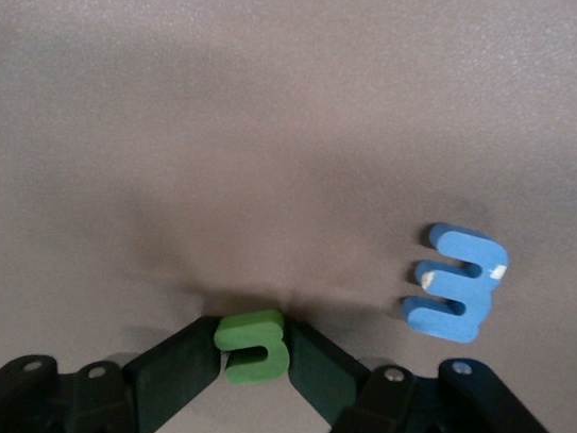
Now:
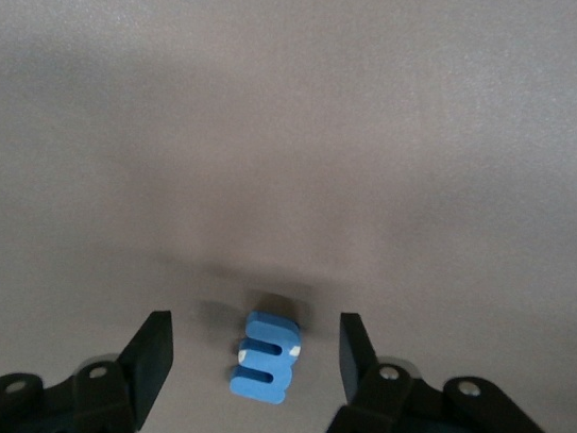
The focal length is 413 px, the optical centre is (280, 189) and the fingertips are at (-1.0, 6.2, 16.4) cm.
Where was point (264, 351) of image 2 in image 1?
[457, 272]
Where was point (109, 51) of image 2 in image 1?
out of view
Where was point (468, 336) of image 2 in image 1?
out of view
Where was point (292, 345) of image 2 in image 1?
[496, 263]
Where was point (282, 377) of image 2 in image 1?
[477, 307]
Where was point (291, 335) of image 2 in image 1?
[497, 250]
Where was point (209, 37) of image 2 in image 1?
out of view
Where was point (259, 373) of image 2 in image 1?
[449, 303]
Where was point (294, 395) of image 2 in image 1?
[492, 331]
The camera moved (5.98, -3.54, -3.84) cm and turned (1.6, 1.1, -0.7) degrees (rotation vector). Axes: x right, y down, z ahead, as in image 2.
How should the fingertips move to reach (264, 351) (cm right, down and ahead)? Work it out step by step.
Match in image 1: (457, 272)
Lens distortion: small
Without the rotation = (457, 272) rotated by (-1.6, -1.1, 0.7) degrees = (448, 285)
Shift in x = 448 − 264 = 184 px
Pixels from centre = 448 − 280 = 168 px
Depth = (focal length × move right − pixels from centre × move ahead) ÷ shift = (413 × 5.98 − 168 × (-3.84)) ÷ 184 = (2469.74 − (-645.12)) ÷ 184 = 3114.86 ÷ 184 = 16.9 cm
Right of the camera = (x − centre x) × depth ÷ focal length = (264 − 280) × 16.9 ÷ 413 = -0.7 cm
Down from the camera = (y − centre y) × depth ÷ focal length = (351 − 189) × 16.9 ÷ 413 = 6.6 cm
From the fingertips = (right, down, depth) − fingertips = (-0.7, 6.6, 16.9) − (-1.0, 6.2, 16.4) = (0.3, 0.4, 0.5) cm
If I closed now, would that point be between the fingertips? maybe
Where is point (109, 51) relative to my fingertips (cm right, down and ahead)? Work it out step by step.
Match in image 1: out of view, so can't triangulate
Depth ≈ 14.8 cm
Right of the camera = (x − centre x) × depth ÷ focal length = (109 − 280) × 14.8 ÷ 413 = -6.1 cm
Down from the camera = (y − centre y) × depth ÷ focal length = (51 − 189) × 14.8 ÷ 413 = -4.9 cm
From the fingertips = (right, down, depth) − fingertips = (-6.1, -4.9, 14.8) − (-1.0, 6.2, 16.4) = (-5.1, -11.1, -1.6) cm
If I closed now, would that point be between the fingertips? no
